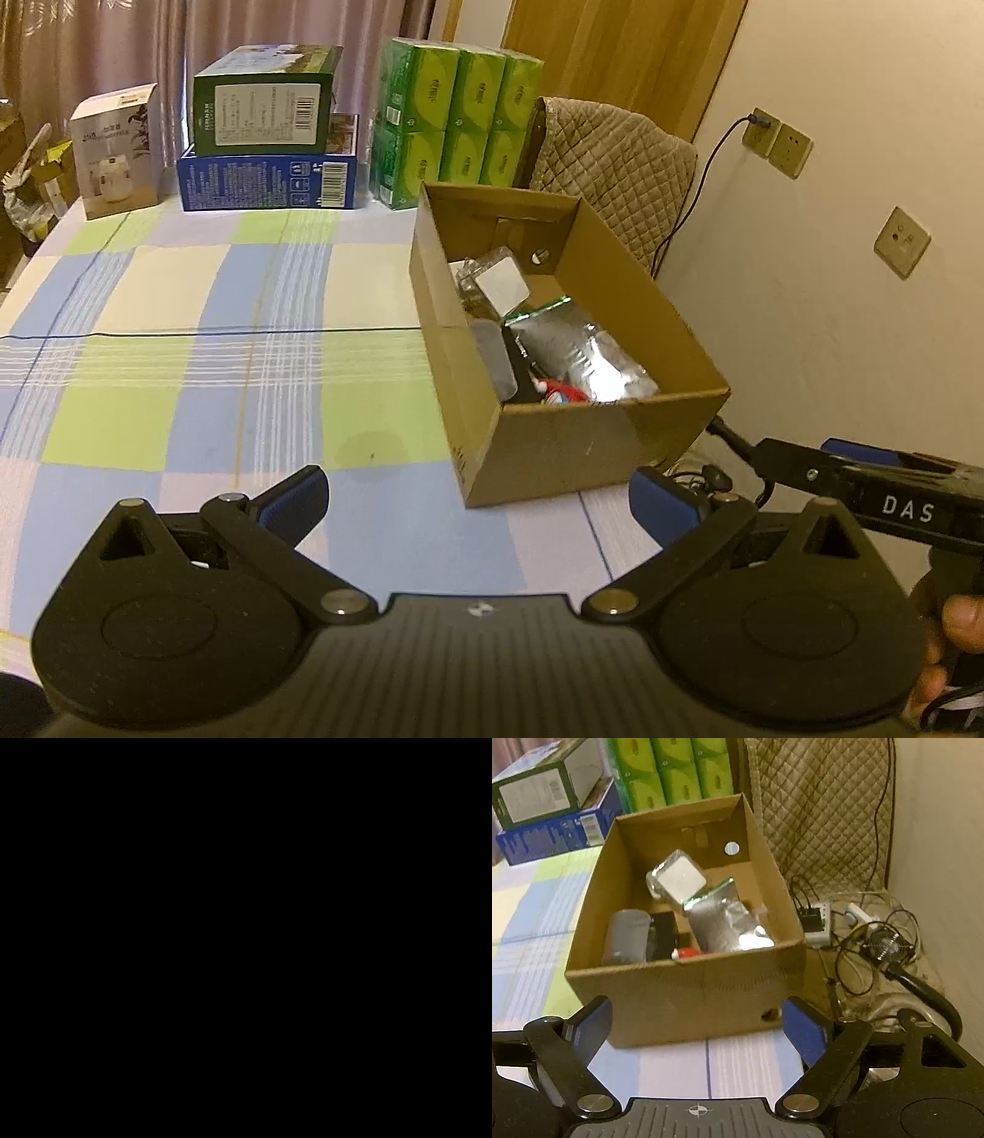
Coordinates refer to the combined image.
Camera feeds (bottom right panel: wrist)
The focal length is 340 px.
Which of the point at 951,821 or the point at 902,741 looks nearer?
the point at 951,821

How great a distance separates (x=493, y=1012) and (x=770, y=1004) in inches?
15.57

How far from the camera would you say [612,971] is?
0.285m

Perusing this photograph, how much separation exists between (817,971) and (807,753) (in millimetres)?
527

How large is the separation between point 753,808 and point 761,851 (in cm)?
43.0

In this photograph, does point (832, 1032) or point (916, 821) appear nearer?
point (832, 1032)

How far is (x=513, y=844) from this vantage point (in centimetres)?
67.4

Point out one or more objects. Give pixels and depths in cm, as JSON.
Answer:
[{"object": "small fan", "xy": [886, 946], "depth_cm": 82.9}, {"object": "grey cylinder", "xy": [629, 936], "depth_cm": 39.7}, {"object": "silver foil pouch", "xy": [727, 925], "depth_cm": 41.4}, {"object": "white label", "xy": [678, 877], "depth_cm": 51.5}, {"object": "open cardboard box", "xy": [689, 993], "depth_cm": 31.4}]

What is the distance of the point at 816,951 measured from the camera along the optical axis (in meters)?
0.867

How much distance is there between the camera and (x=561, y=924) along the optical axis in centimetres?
54.7

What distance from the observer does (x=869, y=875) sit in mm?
987

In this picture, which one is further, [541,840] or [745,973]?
[541,840]

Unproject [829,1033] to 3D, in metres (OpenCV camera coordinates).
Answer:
(0.027, 0.027, 0.096)

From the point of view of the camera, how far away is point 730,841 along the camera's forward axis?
1.906 ft

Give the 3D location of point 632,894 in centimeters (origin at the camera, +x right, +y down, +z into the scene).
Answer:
(-17.5, -7.1, 56.7)

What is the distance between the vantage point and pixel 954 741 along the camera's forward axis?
1.803 feet

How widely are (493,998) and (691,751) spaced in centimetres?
60.6

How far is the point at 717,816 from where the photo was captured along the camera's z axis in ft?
1.777
